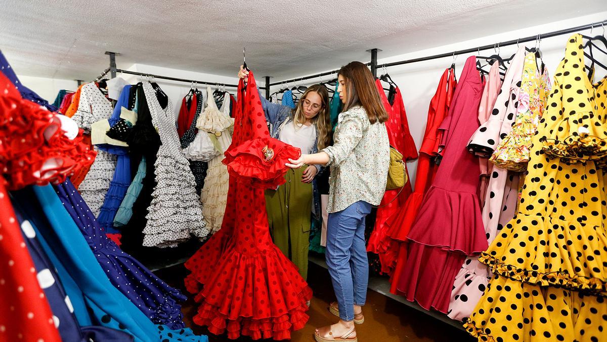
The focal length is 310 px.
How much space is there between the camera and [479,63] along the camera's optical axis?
6.66 feet

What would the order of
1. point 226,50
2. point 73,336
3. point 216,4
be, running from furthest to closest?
1. point 226,50
2. point 216,4
3. point 73,336

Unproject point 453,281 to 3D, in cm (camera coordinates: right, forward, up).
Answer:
(86, 178, -63)

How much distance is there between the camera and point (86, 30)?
2.02 metres

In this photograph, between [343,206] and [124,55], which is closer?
[343,206]

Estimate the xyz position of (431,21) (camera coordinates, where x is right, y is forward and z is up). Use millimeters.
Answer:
(757, 1846, 884)

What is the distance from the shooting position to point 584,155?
1.31 meters

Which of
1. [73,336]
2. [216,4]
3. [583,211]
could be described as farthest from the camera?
[216,4]

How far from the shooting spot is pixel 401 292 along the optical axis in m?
2.05

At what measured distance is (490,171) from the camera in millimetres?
1754

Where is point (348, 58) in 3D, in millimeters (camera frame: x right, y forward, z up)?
(392, 2703, 976)

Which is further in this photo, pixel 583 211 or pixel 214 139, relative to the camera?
pixel 214 139

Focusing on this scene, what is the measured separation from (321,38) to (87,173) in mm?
1966

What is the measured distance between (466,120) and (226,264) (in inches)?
64.0

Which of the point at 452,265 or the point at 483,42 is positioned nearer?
the point at 452,265

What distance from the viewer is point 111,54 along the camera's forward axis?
102 inches

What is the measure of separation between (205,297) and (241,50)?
1.82 metres

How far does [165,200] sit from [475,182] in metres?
2.10

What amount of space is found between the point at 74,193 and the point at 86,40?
1.81 m

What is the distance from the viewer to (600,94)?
1.42 m

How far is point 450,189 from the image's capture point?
185 cm

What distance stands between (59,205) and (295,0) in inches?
54.2

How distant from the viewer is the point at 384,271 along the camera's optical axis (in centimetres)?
222
